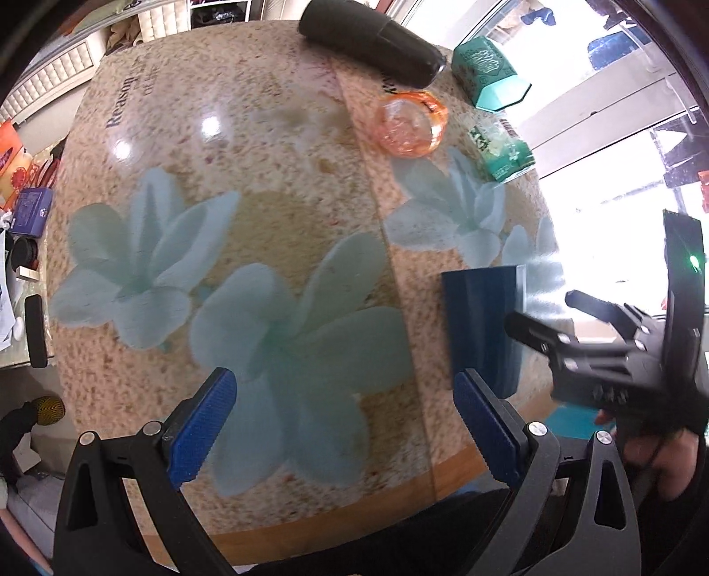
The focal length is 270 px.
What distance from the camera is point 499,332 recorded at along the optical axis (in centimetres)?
19.2

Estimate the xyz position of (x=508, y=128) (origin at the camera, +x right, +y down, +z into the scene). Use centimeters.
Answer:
(18.8, -19.7, 23.5)

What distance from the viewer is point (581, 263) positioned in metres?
0.580

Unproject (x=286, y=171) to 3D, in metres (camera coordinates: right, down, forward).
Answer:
(-0.053, -0.106, 0.212)

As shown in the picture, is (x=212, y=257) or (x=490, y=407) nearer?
(x=490, y=407)

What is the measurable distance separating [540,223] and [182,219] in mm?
447

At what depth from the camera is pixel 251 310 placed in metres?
0.194

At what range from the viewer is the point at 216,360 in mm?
181

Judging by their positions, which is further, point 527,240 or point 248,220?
point 527,240

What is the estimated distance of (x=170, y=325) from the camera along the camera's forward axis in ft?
0.565

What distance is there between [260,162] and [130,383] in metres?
0.213

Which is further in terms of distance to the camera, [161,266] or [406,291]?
[406,291]

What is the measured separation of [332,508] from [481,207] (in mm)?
355

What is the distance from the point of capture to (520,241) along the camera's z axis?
299mm

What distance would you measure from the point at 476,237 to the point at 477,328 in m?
0.117

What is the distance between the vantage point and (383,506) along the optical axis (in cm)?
20.9

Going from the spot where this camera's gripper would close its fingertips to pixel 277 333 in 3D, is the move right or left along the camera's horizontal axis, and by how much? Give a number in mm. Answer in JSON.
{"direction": "left", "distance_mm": 53}

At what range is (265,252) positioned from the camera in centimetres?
20.1

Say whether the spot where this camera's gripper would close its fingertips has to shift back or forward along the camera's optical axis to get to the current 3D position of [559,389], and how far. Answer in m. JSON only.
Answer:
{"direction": "back", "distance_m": 0.036}

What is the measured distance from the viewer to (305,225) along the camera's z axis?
21.3 cm

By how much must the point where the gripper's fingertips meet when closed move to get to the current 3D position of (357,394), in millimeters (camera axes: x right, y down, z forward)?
(7, 47, 82)

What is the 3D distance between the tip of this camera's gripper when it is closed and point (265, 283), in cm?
10.3

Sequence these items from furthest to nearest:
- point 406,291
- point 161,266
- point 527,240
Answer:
point 527,240 → point 406,291 → point 161,266

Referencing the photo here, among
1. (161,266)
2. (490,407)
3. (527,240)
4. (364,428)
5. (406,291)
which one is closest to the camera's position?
(490,407)

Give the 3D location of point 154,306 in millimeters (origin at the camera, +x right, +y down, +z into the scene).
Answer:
(-148, 9, 169)

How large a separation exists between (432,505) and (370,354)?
0.200 metres

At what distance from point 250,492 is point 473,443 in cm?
23.3
